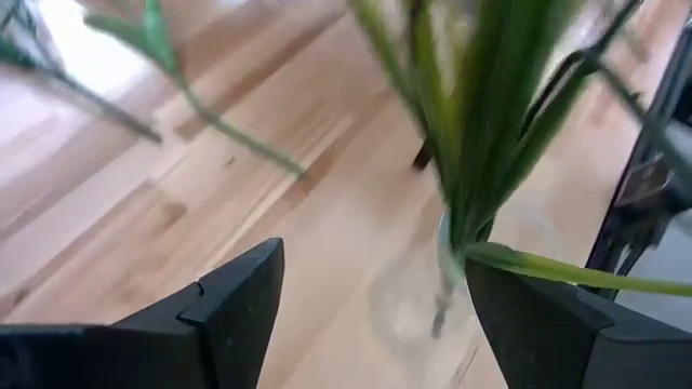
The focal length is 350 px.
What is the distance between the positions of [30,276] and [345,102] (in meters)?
0.27

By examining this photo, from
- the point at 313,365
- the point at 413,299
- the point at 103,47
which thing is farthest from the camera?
the point at 103,47

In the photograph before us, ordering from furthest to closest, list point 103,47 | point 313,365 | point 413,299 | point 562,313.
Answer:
1. point 103,47
2. point 413,299
3. point 313,365
4. point 562,313

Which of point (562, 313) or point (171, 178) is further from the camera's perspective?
point (171, 178)

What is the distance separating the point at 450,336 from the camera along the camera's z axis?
0.805 ft

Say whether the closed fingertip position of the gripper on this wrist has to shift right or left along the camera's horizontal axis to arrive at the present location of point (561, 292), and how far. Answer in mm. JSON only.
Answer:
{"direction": "right", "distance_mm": 34}

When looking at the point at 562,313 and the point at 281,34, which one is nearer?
the point at 562,313

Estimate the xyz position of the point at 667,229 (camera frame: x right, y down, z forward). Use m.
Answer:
(0.239, 0.024, 0.259)

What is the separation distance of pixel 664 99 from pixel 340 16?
1.197 feet

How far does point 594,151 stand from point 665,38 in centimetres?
23.4

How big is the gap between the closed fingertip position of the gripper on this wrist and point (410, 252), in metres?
0.17

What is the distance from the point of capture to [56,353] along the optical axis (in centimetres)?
3.4

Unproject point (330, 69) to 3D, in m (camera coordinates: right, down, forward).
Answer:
(-0.017, -0.122, 0.334)

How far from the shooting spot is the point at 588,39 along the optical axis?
0.40 meters

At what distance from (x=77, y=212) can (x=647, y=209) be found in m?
0.43

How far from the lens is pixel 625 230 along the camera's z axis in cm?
28.7

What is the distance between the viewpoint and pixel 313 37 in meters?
0.35

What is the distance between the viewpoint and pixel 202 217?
260 mm

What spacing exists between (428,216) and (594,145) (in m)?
0.19

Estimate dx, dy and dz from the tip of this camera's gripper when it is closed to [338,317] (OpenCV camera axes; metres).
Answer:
(-0.017, 0.064, 0.133)

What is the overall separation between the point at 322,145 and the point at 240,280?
233 mm

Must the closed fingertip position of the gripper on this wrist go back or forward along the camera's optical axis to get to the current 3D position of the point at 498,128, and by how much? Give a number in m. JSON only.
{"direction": "back", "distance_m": 0.019}

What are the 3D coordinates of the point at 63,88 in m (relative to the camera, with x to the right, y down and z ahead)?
(-0.238, -0.091, 0.289)

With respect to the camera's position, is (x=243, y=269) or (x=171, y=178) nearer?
(x=243, y=269)

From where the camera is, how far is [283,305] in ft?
0.79

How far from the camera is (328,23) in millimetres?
360

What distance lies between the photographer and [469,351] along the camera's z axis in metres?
0.24
